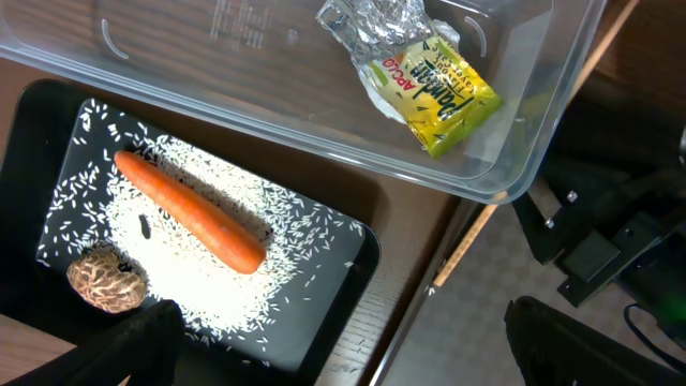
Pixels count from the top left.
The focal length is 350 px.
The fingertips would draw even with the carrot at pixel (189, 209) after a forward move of 161 millimeters.
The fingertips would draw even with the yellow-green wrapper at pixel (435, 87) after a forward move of 169 millimeters.
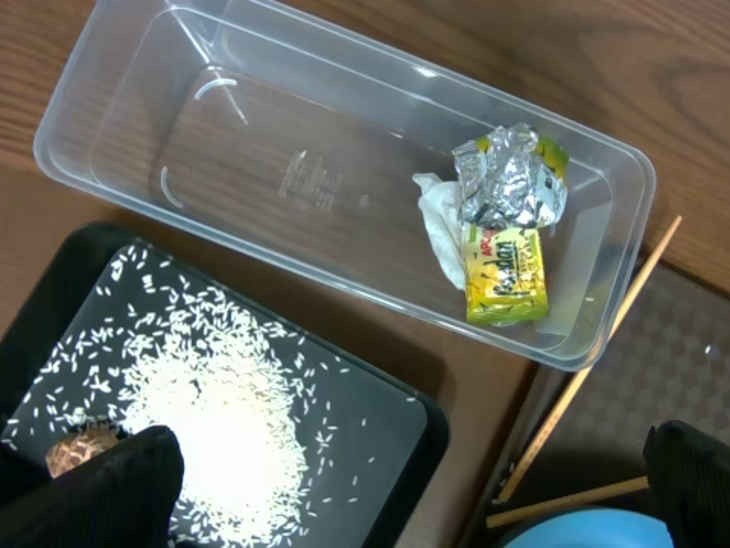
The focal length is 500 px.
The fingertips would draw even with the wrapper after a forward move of 233 millimeters.
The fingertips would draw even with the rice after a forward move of 190 millimeters.
